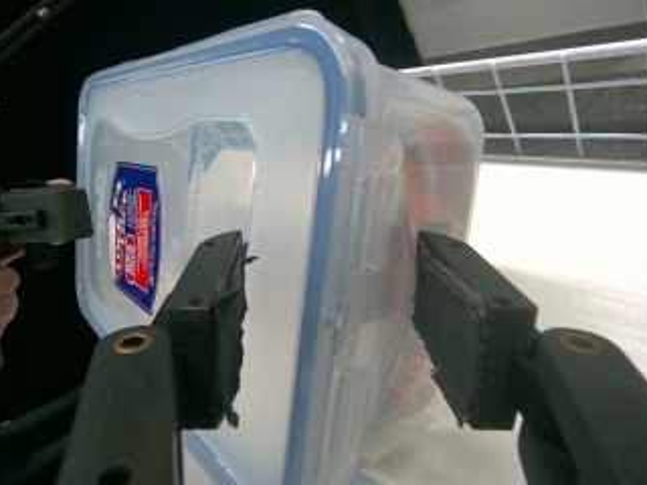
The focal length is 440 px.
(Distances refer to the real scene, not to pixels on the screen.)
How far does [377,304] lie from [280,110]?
5.4 centimetres

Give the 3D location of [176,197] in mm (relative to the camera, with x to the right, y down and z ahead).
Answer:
(-63, -19, 184)

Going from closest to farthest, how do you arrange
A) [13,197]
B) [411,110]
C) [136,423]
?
[136,423]
[411,110]
[13,197]

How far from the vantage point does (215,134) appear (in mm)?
157

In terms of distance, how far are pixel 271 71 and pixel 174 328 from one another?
72 mm

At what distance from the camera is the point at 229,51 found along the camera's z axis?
0.439ft

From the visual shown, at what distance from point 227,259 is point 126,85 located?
0.548 ft

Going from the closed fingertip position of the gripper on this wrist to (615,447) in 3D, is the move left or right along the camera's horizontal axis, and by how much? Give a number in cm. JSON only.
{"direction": "right", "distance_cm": 3.2}

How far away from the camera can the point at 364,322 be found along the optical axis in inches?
3.85

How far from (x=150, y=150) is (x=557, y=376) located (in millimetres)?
186

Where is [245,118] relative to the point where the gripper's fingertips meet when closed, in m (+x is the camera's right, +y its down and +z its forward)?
(-0.024, -0.044, 0.019)

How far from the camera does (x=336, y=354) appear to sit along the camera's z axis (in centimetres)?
9.4

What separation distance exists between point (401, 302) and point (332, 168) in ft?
0.137

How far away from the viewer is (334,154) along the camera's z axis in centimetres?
8.8

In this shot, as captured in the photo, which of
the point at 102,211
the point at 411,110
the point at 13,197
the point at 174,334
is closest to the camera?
the point at 174,334

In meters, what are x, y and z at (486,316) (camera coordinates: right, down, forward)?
(0.026, 0.012, 0.073)

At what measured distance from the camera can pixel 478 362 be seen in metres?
0.075

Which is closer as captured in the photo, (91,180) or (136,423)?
(136,423)

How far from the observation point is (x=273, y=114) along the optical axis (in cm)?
11.4

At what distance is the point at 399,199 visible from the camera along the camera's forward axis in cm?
9.9

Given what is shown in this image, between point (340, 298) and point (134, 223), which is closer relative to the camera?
point (340, 298)

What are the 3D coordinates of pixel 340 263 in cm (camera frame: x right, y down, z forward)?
(0.3, 0.4, 9.1)

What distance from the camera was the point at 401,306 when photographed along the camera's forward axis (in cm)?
11.3

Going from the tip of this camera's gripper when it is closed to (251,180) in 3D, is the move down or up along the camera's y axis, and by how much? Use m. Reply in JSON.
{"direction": "up", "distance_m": 0.025}

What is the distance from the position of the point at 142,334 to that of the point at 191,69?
13.0cm

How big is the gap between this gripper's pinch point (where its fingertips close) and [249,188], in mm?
38
